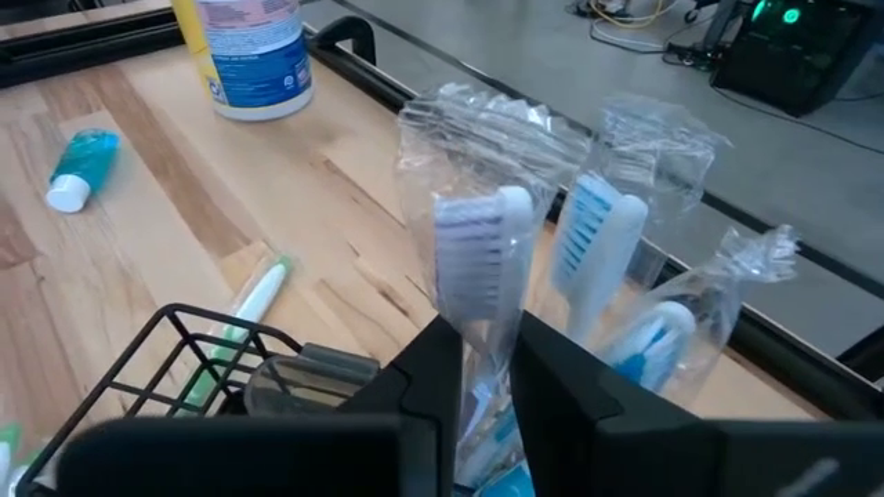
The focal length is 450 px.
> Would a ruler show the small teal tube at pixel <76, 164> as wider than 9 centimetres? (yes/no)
No.
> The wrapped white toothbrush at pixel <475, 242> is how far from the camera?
About 8.5 centimetres.
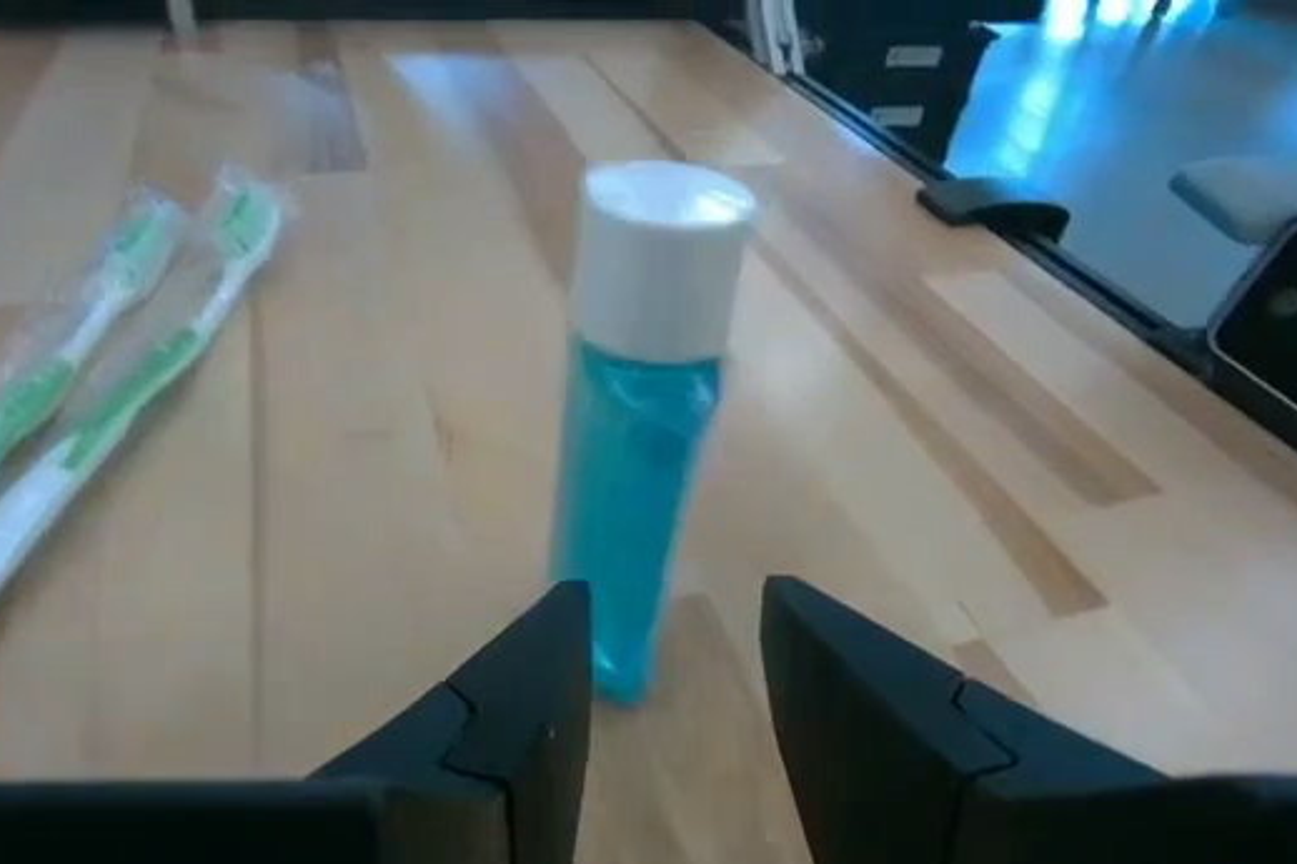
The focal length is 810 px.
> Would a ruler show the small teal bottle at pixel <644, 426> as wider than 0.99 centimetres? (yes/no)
Yes.
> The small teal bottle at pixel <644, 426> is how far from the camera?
About 11.2 centimetres.
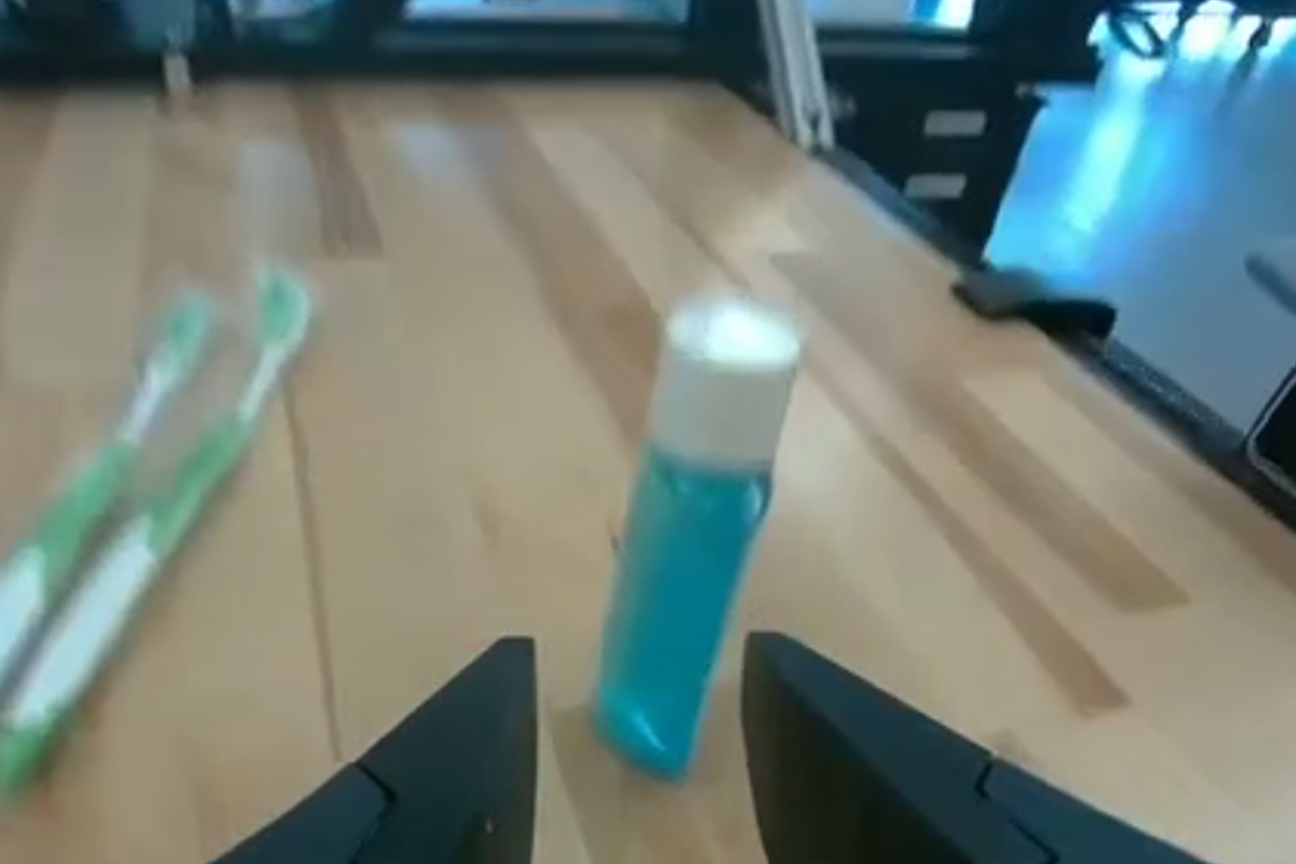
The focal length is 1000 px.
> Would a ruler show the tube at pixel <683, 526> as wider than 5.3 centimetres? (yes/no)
No.
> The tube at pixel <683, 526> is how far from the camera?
About 16.9 centimetres.
